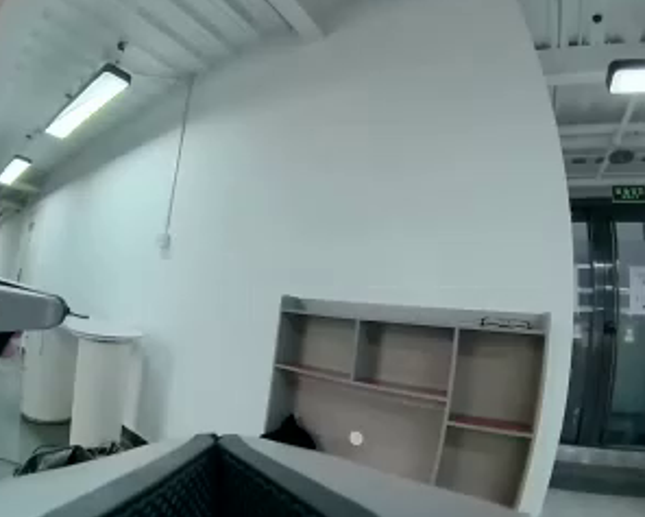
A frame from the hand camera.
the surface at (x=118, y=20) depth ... 154 cm
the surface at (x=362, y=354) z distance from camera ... 114 cm
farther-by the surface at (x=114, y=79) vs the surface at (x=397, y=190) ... 30 cm
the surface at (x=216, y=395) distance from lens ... 145 cm
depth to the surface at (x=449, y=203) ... 118 cm
